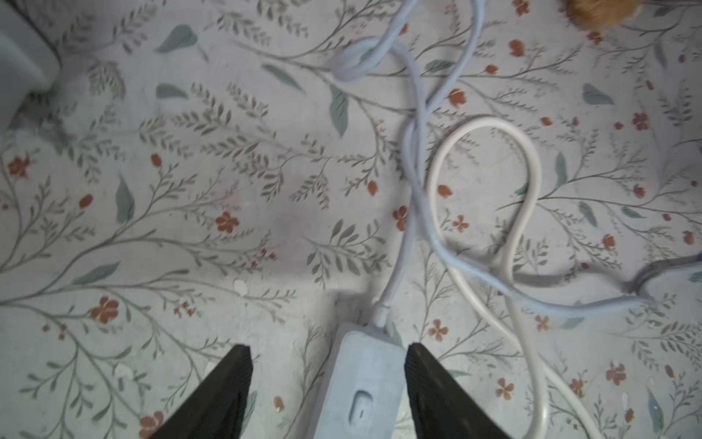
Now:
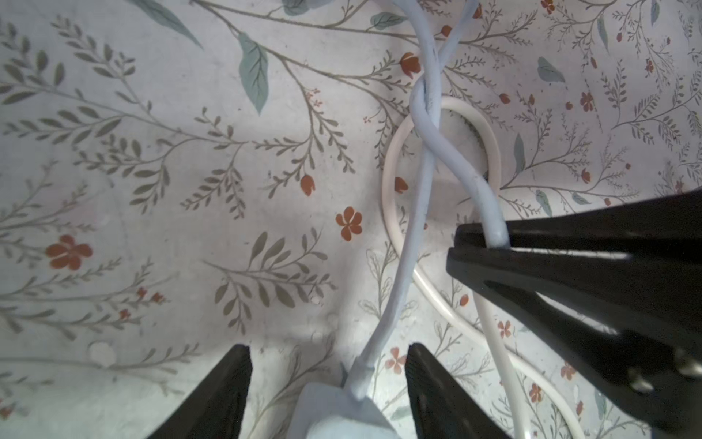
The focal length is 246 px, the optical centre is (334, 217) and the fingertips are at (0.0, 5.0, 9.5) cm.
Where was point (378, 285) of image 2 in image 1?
[424, 268]
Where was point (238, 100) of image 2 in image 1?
[328, 129]
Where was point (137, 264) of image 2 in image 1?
[262, 233]
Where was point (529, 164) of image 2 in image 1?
[571, 178]
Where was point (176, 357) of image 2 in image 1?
[281, 297]
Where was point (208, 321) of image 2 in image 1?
[302, 276]
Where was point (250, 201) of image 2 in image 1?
[332, 197]
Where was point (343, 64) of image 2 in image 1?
[402, 101]
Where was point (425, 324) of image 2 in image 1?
[465, 306]
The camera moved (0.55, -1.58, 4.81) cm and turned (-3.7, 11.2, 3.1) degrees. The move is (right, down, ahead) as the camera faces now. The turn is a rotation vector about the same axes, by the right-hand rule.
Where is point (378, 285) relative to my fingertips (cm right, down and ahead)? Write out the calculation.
Match in image 1: (424, 268)
Lens distortion: small
Without the rotation = (424, 268) rotated by (3.7, -11.2, -3.1) degrees = (374, 246)
Parallax in y = 246 - 285 = -39 px
Pixels from centre = 246 - 217 = 29 px
Depth = (focal length * move down - pixels from centre * move ahead) / parallax = (246 * (-1.58) - 29 * 4.81) / (-39) = (-388.68 - 139.49) / (-39) = -528.17 / (-39) = 13.5 cm
Right of the camera: about 2.4 cm
Down from the camera: about 3.5 cm
From the fingertips = (right, down, depth) - fingertips = (2.4, 3.5, 13.5) - (0.0, 5.0, 9.5) = (2.4, -1.5, 4.0) cm
Would closing now pinch that exact spot? no
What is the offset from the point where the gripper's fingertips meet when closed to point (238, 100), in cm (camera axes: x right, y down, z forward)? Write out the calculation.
Match in image 1: (328, 129)
Lens distortion: small
Without the rotation = (328, 129) rotated by (3.7, -11.2, -3.1) degrees = (273, 110)
Parallax in x = 273 - 238 = 35 px
Pixels from centre = 273 - 334 = -61 px
Depth = (focal length * move right - pixels from centre * move ahead) / parallax = (246 * 0.55 - (-61) * 4.81) / 35 = (135.3 - (-293.41)) / 35 = 428.71 / 35 = 12.2 cm
Right of the camera: about -4.7 cm
Down from the camera: about -5.5 cm
From the fingertips = (right, down, depth) - fingertips = (-4.7, -5.5, 12.2) - (0.0, 5.0, 9.5) = (-4.7, -10.5, 2.7) cm
Would closing now pinch that exact spot? no
